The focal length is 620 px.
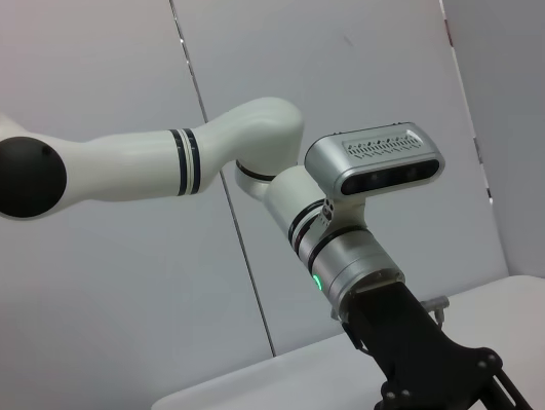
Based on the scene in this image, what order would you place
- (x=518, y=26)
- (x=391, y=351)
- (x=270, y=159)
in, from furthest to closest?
(x=518, y=26) > (x=270, y=159) > (x=391, y=351)

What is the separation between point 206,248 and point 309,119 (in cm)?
24.5

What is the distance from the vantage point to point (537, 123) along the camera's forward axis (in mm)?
839

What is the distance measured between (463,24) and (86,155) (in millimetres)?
655

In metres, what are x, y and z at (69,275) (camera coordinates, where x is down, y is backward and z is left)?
(0.099, -0.878, 0.283)

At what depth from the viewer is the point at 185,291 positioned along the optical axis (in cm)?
91.0

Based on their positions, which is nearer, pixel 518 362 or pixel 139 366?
pixel 518 362

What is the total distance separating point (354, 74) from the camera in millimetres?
941

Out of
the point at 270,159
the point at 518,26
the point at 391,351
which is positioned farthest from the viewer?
the point at 518,26

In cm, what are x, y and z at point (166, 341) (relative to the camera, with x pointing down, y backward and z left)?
(19.8, -90.5, 15.3)

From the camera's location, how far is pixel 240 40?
904 mm

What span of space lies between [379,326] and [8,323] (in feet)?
2.014

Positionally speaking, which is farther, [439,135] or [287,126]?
[439,135]

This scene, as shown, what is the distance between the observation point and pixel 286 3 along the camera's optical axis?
915mm

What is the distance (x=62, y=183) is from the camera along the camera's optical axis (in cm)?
48.0

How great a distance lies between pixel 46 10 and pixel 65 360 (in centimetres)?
47.8

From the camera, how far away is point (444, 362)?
0.405 m

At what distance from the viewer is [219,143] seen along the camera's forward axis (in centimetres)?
54.5

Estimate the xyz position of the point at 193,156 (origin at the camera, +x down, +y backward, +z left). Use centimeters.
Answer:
(-4.1, -53.2, 6.7)

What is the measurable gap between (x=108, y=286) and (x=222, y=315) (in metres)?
0.169

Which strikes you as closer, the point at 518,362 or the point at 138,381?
the point at 518,362

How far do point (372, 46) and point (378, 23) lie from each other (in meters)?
0.036

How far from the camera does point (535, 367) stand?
0.642 m
